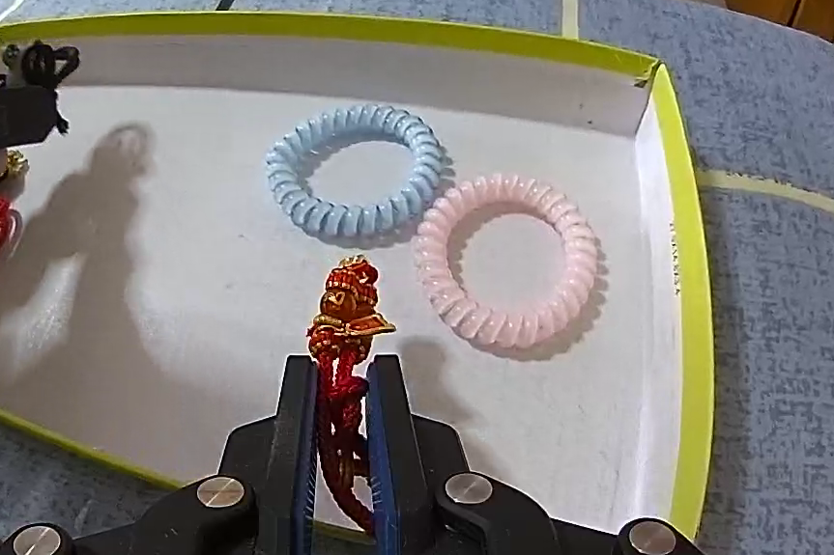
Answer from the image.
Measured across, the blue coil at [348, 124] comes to 5.3 cm.
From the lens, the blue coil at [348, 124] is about 19.3 cm away.
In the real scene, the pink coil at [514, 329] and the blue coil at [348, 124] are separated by 8.8 cm, point to point.
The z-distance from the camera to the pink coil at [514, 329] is 14.2 cm.
